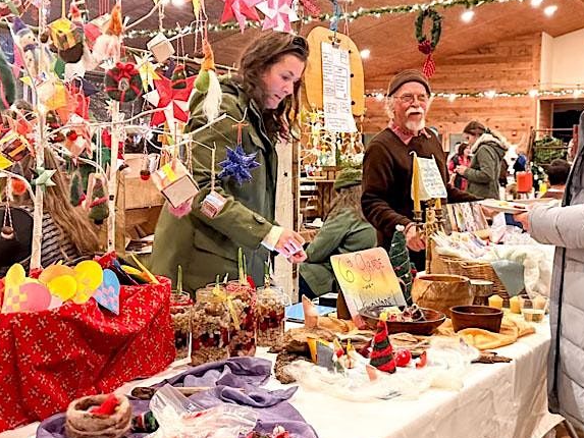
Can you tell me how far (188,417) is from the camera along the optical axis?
44.7 inches

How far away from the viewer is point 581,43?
12.3 m

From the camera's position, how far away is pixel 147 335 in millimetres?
1505

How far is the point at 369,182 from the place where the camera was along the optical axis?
2991 millimetres

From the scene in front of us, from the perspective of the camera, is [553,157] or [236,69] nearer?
[236,69]

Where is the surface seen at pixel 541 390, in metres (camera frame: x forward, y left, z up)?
(1.95, -0.66, -0.45)

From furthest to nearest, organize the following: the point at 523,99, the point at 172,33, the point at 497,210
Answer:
the point at 523,99, the point at 172,33, the point at 497,210

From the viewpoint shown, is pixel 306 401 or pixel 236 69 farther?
pixel 236 69

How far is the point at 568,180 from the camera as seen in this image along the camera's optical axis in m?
1.77

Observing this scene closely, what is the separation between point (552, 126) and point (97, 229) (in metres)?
12.2

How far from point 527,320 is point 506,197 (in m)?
5.63

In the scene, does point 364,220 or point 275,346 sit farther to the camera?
point 364,220

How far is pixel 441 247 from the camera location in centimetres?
232

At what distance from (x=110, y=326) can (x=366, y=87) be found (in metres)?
12.4

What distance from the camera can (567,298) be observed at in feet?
5.67

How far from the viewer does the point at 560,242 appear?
167 cm

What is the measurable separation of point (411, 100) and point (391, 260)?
794mm

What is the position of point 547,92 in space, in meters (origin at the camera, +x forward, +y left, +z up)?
(12.20, -4.29, 2.13)

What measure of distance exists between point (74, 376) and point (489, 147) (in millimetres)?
5480

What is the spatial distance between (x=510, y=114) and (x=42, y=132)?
12298mm

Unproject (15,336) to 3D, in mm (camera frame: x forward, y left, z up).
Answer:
(1235, 456, -194)

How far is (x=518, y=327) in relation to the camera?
1.94 m

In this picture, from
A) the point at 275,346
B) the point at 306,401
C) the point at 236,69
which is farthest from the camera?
the point at 236,69
